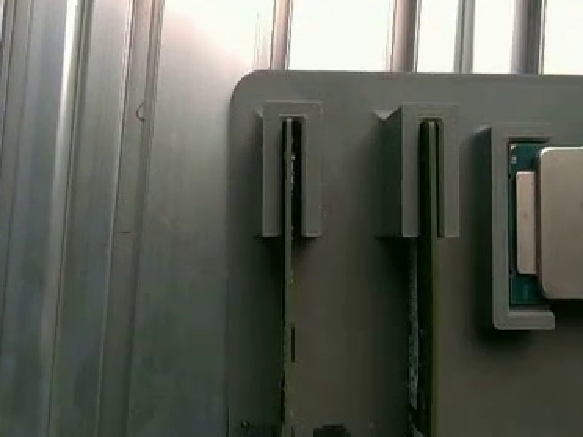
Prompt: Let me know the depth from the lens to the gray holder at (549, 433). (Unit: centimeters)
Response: 18.4

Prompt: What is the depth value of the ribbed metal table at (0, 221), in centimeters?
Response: 18.5

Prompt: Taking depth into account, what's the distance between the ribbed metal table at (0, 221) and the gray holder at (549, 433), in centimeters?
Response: 17.6

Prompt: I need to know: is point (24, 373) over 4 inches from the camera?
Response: Yes.

